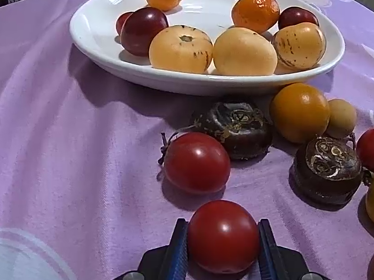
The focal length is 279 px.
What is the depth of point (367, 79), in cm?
25.4
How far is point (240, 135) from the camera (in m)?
0.152
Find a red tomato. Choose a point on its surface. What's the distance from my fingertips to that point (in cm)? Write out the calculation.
Where the fingertips would meet: pixel (222, 228), depth ≈ 13.1 cm
Red tomato: pixel (223, 237), depth ≈ 10.3 cm
Forward = object depth − fingertip depth = 10.3 − 13.1 = -2.8 cm
Right of the fingertips ≈ 0.0 cm
Down from the fingertips ≈ -0.4 cm
Distance = √(forward² + right² + down²) = √((-2.8)² + 0.0² + (-0.4)²) = 2.8 cm
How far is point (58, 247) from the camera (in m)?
0.114
